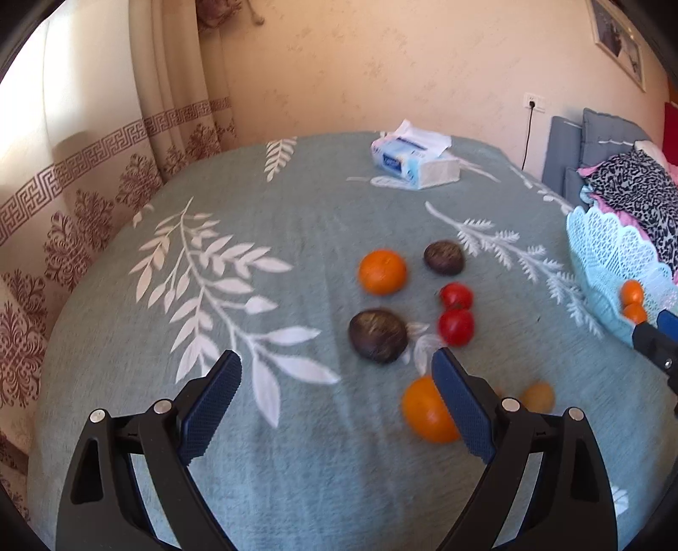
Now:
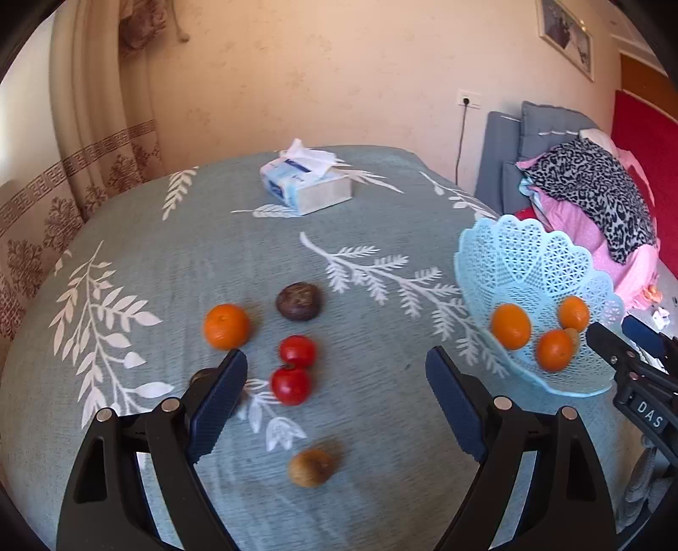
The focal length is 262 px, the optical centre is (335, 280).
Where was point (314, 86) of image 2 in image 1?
[391, 78]
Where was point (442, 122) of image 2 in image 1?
[510, 123]
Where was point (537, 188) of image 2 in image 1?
[597, 197]
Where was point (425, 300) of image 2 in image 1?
[540, 270]
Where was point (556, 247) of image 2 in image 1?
[629, 240]
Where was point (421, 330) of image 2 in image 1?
[542, 293]
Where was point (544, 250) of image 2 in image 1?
[620, 241]
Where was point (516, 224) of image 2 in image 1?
[600, 216]
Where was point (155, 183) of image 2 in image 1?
[248, 149]
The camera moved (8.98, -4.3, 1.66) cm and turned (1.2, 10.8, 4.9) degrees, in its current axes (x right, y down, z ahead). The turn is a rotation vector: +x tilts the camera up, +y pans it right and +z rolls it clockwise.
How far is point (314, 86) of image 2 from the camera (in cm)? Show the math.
In image 1: (391, 78)
Lens distortion: too large to triangulate
Depth ~ 88.5 cm
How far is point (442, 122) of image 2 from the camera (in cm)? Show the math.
In image 1: (510, 123)
Lens distortion: too large to triangulate
Depth ~ 112.1 cm
